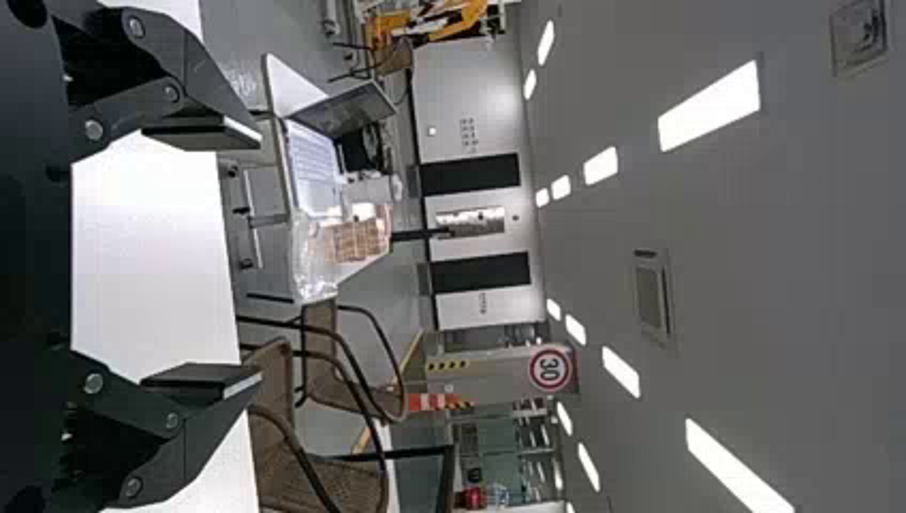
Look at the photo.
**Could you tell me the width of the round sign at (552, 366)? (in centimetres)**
43cm.

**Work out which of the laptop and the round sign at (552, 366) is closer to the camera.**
The laptop.

